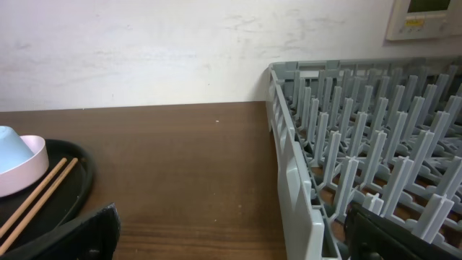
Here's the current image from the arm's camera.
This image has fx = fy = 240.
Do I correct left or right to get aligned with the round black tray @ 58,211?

Left.

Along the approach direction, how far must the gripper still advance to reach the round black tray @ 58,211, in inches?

About 6.7 inches.

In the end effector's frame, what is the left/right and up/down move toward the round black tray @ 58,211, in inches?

Left by 9.3 inches, then down by 6.5 inches.

